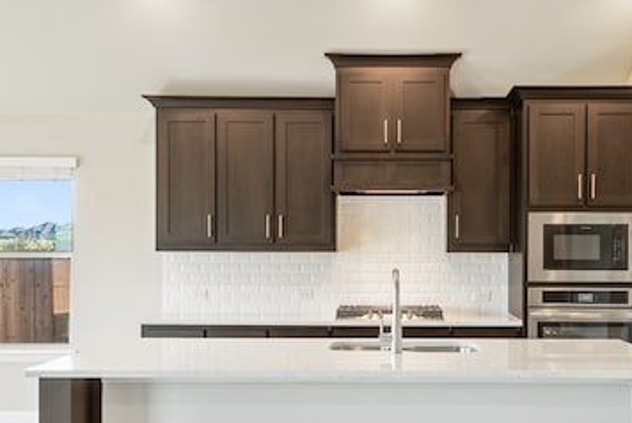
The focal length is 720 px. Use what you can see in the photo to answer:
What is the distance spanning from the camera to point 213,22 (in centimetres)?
492

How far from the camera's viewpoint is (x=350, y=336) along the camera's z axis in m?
4.90

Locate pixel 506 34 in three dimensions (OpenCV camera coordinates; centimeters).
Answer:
(129, -119, 484)

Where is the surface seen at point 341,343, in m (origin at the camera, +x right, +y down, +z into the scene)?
(0.13, 0.65, 3.49)

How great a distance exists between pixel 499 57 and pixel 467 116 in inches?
17.9

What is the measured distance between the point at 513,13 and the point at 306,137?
164 centimetres

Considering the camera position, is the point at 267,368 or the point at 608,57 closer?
the point at 267,368

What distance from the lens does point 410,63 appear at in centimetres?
498

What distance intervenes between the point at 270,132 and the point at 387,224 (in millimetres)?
1119

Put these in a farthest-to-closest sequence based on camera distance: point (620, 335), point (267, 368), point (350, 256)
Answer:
point (350, 256), point (620, 335), point (267, 368)

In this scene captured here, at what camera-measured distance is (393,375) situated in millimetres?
2632

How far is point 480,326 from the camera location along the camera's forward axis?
4.70 metres

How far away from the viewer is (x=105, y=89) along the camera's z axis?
5.49 meters

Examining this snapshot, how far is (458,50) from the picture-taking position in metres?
4.97

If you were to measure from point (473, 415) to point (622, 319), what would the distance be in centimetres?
222

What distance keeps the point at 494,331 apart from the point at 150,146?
9.58 ft

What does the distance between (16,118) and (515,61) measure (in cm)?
374

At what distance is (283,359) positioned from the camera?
291 cm

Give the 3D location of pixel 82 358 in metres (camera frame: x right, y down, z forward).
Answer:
(-0.95, 0.60, 3.00)

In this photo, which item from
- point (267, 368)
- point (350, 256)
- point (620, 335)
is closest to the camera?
point (267, 368)

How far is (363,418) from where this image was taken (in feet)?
9.71

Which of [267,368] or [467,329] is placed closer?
[267,368]
